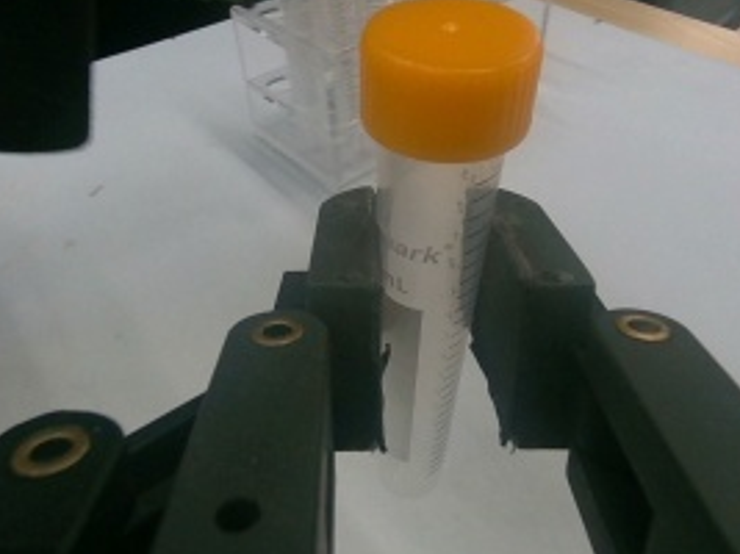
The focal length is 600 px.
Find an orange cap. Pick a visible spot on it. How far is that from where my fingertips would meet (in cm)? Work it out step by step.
Where the fingertips would meet: pixel (429, 281), depth ≈ 11.2 cm
Orange cap: pixel (450, 73), depth ≈ 5.4 cm
Ahead = object depth − fingertip depth = 5.4 − 11.2 = -5.8 cm
Right of the fingertips ≈ -0.3 cm
Down from the fingertips ≈ -2.2 cm
Straight-line distance = √(ahead² + right² + down²) = √((-5.8)² + (-0.3)² + (-2.2)²) = 6.2 cm
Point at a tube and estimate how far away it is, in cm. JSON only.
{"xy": [439, 258], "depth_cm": 7.3}
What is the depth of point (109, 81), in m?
0.401
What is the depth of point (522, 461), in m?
0.196
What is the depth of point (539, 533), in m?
0.179
